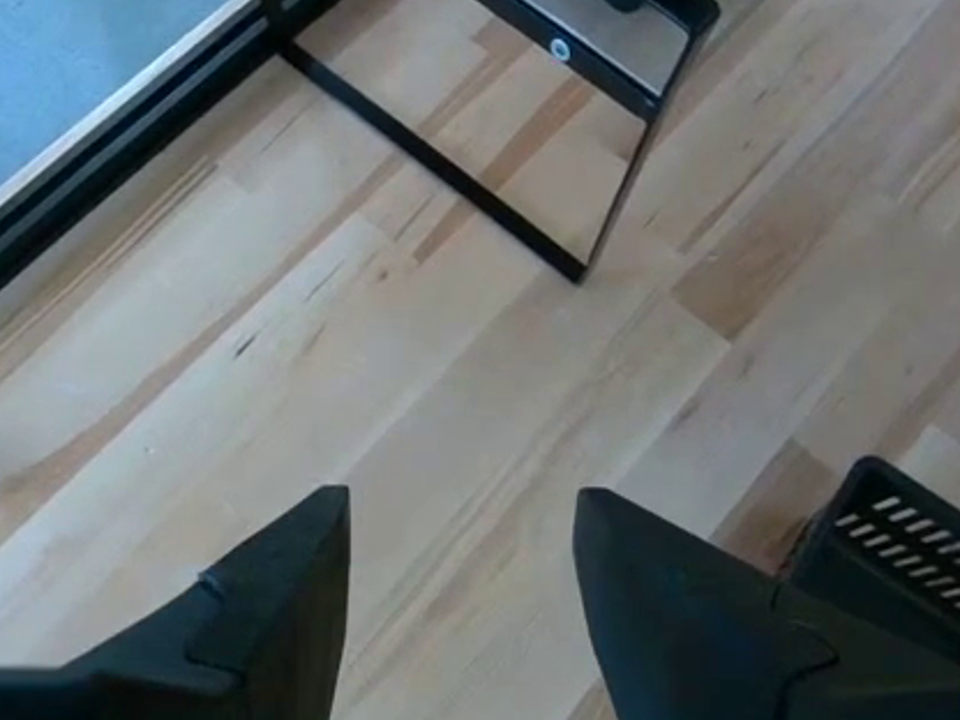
**How far off is the black basket near (898,559) from whoever took this picture (metres)? Round it.**
0.31

**Is the black basket near (898,559) left or right of the gripper, and by how much (metres)? Round it. Count left as positive.**
-0.19

**Looking at this wrist-camera photo, should the end effector go up or down to be pointed right at the black basket near (898,559)?**
down

